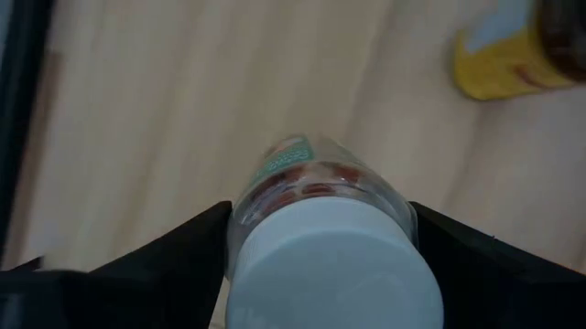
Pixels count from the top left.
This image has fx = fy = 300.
Give a pixel on a white-capped bottle, and its distance along the optical axis in m. -> (330, 238), 0.060 m
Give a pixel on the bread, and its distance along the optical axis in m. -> not in the image
From the camera, how far is pixel (283, 187)? -> 0.086 m
Need depth of pixel (211, 87) from the camera. -> 0.218 m
